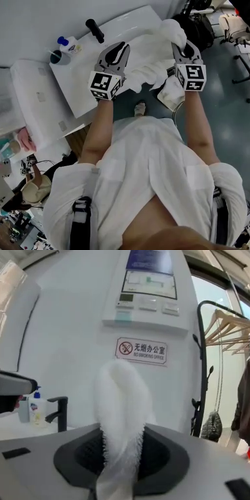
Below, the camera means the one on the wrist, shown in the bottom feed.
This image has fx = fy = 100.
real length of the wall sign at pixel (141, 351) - 24.8 centimeters
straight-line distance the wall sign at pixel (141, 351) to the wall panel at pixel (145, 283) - 39.4 centimeters
